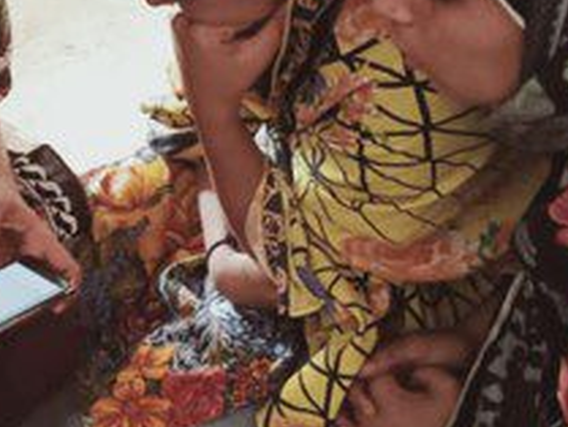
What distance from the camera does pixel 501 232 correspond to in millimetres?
1058

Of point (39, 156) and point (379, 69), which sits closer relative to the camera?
point (379, 69)

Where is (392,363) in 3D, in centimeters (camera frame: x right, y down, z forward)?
(9, 13, 114)

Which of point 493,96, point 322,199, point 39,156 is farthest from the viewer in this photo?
point 39,156

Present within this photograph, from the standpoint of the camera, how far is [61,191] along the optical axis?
1.33 meters

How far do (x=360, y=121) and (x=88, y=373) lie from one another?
1.37 feet

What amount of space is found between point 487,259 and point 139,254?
0.41 m

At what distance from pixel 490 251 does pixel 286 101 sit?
231 mm

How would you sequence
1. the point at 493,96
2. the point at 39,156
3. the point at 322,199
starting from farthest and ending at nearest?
the point at 39,156, the point at 322,199, the point at 493,96

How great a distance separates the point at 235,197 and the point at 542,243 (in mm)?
399

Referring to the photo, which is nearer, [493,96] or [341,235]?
[493,96]

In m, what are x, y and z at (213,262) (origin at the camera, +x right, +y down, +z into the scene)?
(-0.07, 0.05, 1.23)

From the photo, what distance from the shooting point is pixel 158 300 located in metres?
1.30

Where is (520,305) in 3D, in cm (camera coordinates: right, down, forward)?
(19, 7, 106)

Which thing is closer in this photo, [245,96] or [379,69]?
[379,69]

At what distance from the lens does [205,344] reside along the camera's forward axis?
1.21 m

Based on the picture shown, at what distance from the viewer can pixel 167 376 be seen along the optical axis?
3.88 feet

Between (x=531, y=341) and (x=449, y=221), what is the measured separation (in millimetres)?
114

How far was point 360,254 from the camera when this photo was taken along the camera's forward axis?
108 cm

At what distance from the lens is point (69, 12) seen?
2.19 m

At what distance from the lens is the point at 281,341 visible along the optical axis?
1.21 meters

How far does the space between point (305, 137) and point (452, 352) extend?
0.76 ft

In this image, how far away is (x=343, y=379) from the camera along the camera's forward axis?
112cm
